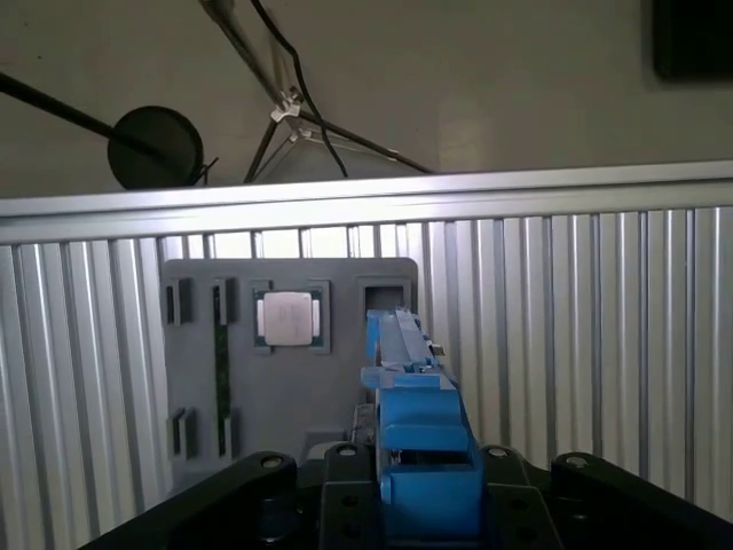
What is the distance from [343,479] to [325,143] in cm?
113.4

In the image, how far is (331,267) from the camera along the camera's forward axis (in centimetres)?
36.0

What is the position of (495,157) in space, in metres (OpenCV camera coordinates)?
(0.341, -0.326, 1.194)

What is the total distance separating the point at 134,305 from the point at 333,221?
178mm

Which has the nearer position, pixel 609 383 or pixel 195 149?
pixel 609 383

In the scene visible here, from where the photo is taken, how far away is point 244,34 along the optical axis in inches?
46.65

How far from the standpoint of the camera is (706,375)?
38.3 cm

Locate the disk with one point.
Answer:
(325, 452)

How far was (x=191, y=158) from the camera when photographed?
111.6 centimetres

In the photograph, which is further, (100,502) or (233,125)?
(233,125)

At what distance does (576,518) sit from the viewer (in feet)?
0.355

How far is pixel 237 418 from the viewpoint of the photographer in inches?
14.44

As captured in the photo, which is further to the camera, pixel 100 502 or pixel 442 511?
pixel 100 502

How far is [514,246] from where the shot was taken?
0.379 meters

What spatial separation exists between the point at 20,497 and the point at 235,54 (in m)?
1.115

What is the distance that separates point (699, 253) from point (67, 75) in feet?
4.632

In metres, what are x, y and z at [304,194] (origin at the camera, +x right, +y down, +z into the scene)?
(-0.050, -0.070, 0.366)

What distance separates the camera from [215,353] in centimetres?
35.8
